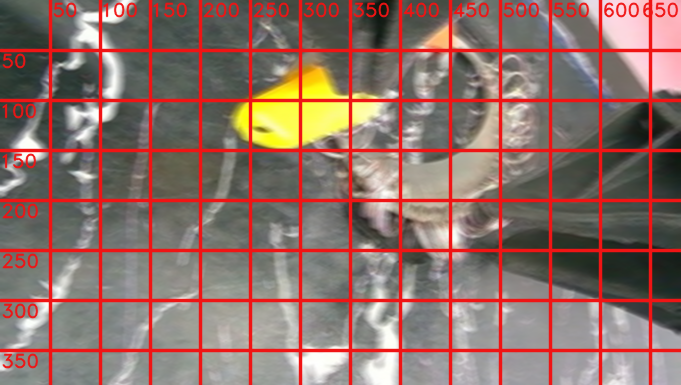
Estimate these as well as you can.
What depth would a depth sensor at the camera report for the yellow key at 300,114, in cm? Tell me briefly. Looks like 16.8 cm.
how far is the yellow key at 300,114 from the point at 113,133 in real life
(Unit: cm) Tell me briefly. Best guess: 5.2 cm.
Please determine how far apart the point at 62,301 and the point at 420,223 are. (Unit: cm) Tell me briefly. Close to 13.8 cm.
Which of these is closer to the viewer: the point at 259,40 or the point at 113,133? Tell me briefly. The closer one is the point at 113,133.
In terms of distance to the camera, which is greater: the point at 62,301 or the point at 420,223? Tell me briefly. The point at 420,223 is farther.
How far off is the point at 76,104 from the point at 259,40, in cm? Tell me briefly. About 7.3 cm, straight-line.
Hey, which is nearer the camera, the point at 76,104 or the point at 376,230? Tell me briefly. It looks like the point at 76,104 is nearer.
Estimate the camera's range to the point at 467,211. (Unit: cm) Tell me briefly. Close to 28.1 cm.
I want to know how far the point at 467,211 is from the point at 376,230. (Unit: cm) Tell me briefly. I'd say 6.5 cm.
